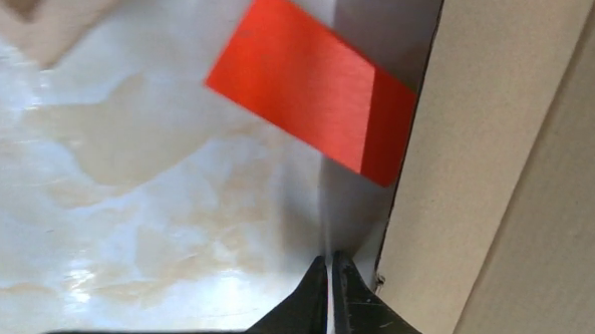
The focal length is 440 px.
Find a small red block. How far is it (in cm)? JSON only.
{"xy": [297, 76], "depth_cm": 9.5}
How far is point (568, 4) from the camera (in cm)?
10.8
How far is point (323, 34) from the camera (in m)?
0.09
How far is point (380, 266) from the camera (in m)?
0.15
